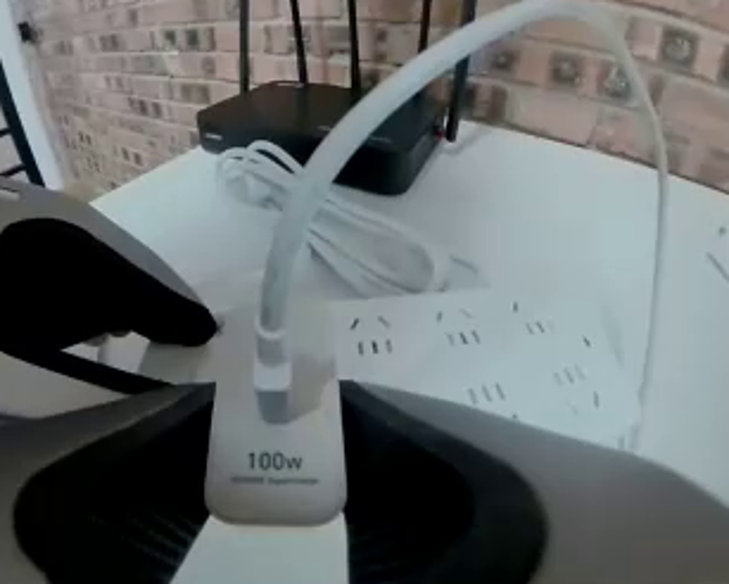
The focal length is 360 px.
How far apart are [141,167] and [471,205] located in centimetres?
100.7

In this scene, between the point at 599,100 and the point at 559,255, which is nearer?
the point at 559,255

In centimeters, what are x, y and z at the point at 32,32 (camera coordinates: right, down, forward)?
(-122.6, -93.0, 73.0)

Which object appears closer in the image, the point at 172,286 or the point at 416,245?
the point at 172,286

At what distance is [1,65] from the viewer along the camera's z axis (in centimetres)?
70.1

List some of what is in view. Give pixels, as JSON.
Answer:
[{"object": "white charger", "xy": [274, 471]}]

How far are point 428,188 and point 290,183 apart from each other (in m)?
0.136

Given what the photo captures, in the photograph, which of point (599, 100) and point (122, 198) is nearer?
point (122, 198)

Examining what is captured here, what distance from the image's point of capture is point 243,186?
0.264 meters

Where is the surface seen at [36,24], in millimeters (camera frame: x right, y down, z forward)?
(-1150, -913, 693)

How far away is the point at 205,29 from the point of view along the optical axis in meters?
0.506

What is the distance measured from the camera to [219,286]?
0.715 feet

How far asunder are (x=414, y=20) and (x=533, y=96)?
18.3cm

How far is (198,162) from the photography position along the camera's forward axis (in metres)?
0.334

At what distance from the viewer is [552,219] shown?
29.6 cm

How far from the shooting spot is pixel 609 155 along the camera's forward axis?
0.403m

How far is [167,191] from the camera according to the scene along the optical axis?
29.4cm

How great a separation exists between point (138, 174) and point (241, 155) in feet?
3.065
